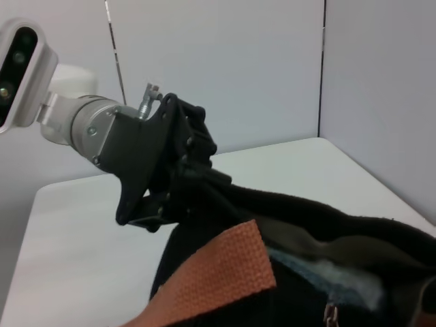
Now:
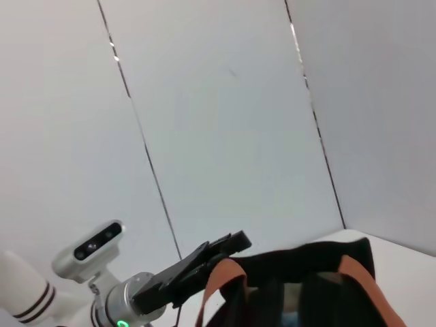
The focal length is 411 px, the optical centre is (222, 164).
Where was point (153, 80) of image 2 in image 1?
out of view
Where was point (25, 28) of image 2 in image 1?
out of view
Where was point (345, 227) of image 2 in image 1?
[318, 135]
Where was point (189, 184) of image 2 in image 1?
[156, 54]
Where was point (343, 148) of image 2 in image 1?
[348, 49]
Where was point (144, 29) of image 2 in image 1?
out of view
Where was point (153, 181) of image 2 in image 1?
[112, 41]
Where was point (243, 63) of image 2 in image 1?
out of view
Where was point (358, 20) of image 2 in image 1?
out of view
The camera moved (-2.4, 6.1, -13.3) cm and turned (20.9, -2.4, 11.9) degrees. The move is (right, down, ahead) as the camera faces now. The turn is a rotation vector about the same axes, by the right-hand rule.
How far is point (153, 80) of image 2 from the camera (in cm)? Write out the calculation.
In image 1: out of view, so can't triangulate
Estimated depth: about 86.7 cm
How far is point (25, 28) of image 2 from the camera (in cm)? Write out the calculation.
In image 1: out of view, so can't triangulate
Estimated depth: about 80.0 cm
